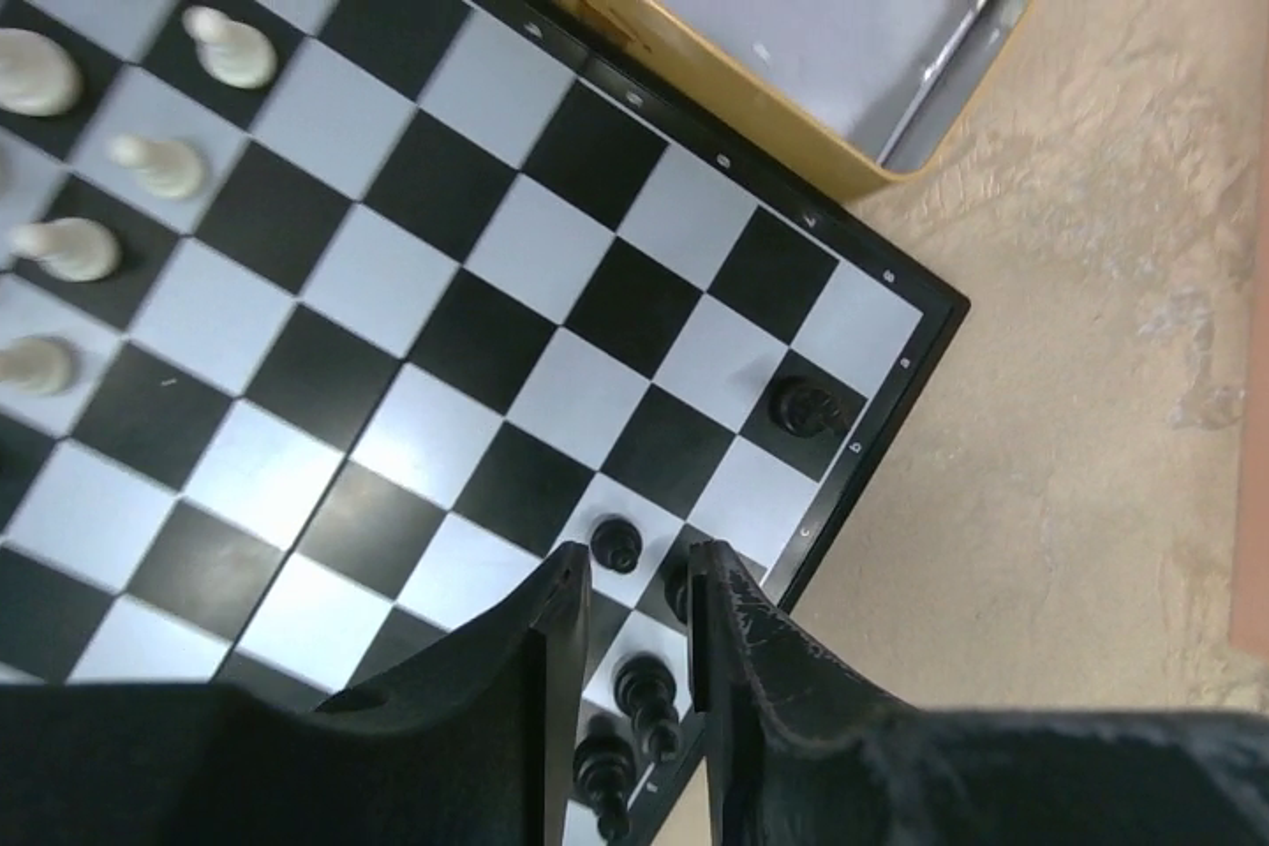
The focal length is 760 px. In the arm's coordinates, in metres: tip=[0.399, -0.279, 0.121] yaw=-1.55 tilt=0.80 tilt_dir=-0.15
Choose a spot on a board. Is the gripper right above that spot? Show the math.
Board: pixel (437, 344)
Going straight down, the gripper lands at: (613, 500)
Error right in the picture ≈ -0.051 m
Error up in the picture ≈ 0.046 m
Picture right, in the arm's axes = (cos(yaw), sin(yaw)) = (cos(-1.55), sin(-1.55)) = (0.021, -1.000)
Picture up, in the arm's axes = (-sin(yaw), cos(yaw)) = (1.000, 0.021)
Move = error right · picture right + error up · picture up = -0.051 · (0.021, -1.000) + 0.046 · (1.000, 0.021) = (0.045, 0.052) m
Target = tip + move = (0.399, -0.279) + (0.045, 0.052) = (0.444, -0.227) m
Distance to move = √(0.045² + 0.052²) = 0.069 m
Lined up (within 0.02 m)? 0.069 ≥ 0.02, so no
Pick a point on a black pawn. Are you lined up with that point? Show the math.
Black pawn: pixel (644, 679)
Going straight down, the gripper lands at: (613, 500)
Error right in the picture ≈ 0.009 m
Error up in the picture ≈ -0.054 m
Picture right, in the arm's axes = (cos(yaw), sin(yaw)) = (cos(-1.55), sin(-1.55)) = (0.021, -1.000)
Picture up, in the arm's axes = (-sin(yaw), cos(yaw)) = (1.000, 0.021)
Move = error right · picture right + error up · picture up = 0.009 · (0.021, -1.000) + (-0.054) · (1.000, 0.021) = (-0.054, -0.010) m
Target = tip + move = (0.399, -0.279) + (-0.054, -0.010) = (0.345, -0.289) m
Distance to move = √((-0.054)² + (-0.010)²) = 0.055 m
Lined up (within 0.02 m)? 0.055 ≥ 0.02, so no
